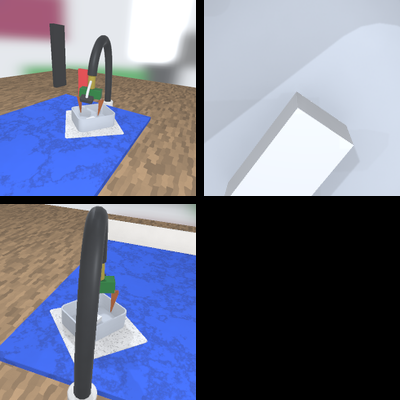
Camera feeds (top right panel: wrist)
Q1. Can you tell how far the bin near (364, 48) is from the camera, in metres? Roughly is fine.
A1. 0.16 m.

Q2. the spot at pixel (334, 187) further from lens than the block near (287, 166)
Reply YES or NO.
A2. YES.

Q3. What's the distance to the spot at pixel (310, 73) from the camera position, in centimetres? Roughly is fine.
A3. 17 cm.

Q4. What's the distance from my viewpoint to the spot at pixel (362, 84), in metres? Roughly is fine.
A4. 0.17 m.

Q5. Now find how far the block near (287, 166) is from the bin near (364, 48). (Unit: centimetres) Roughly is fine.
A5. 6 cm.

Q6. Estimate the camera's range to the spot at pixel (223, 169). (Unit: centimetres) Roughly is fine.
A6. 18 cm.

